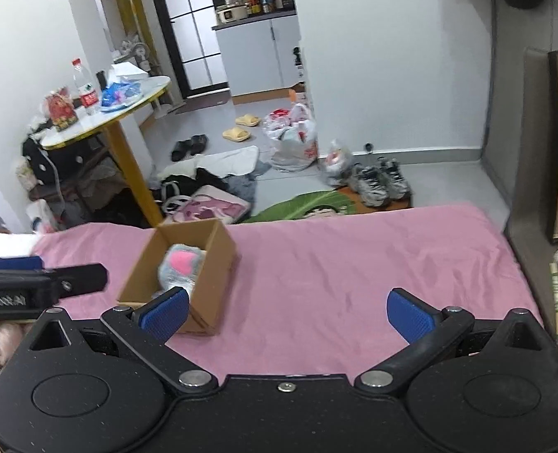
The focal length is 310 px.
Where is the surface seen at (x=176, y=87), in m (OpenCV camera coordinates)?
(-1.108, -1.490, 2.953)

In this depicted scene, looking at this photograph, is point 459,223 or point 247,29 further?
point 247,29

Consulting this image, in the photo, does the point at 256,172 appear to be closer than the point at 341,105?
No

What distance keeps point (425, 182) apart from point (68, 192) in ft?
5.69

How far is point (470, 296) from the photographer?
1.344ft

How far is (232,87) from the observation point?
2497mm

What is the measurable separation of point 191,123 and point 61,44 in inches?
56.94

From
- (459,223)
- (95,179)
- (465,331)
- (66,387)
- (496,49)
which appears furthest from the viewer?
(95,179)

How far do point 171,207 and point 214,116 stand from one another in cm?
135.8

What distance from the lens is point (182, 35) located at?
8.528ft

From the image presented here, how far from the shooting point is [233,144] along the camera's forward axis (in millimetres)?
1991

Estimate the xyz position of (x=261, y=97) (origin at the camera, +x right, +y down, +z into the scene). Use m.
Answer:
(-0.154, -1.121, 2.531)

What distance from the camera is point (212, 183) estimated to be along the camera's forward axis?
1.55 m

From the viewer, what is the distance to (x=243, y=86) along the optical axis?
2481 millimetres

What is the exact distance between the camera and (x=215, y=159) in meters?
1.84

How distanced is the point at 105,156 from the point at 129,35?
6.227 ft

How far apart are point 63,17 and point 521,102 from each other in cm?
221.2

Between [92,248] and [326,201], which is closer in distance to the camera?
[92,248]

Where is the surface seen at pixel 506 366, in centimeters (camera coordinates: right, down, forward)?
(5.1, 3.2, 5.0)

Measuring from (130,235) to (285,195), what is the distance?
878 mm

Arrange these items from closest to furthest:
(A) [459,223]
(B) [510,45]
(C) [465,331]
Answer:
(C) [465,331] → (A) [459,223] → (B) [510,45]

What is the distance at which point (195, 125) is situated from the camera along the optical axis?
8.006ft

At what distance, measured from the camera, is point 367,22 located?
41.90 inches
